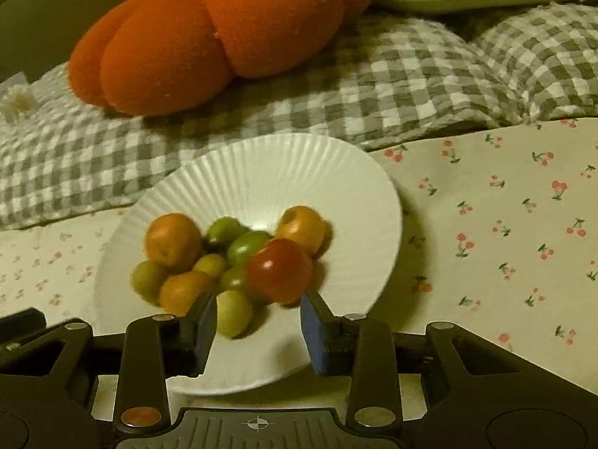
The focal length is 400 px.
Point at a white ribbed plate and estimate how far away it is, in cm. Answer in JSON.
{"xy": [259, 167], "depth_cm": 31.6}
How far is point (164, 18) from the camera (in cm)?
32.3
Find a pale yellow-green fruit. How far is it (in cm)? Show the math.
Pixel: (232, 312)
Opposite edges: (235, 290), (236, 338)
Span in pixels = sqrt((236 - 235)^2 + (338 - 290)^2) = 48 px
Actual span: about 2.8 cm
Distance from the camera = focal length * actual span / span in pixels = 400 * 2.8 / 48 = 23.3 cm
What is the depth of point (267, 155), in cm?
31.5
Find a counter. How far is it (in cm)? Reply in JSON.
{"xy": [525, 219], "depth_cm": 22.3}
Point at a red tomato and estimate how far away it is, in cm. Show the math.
Pixel: (278, 269)
Opposite edges: (260, 296), (301, 247)
Span in pixels = sqrt((301 - 260)^2 + (296 - 247)^2) = 64 px
Actual span: about 3.7 cm
Distance from the camera = focal length * actual span / span in pixels = 400 * 3.7 / 64 = 23.1 cm
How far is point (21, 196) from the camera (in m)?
0.427
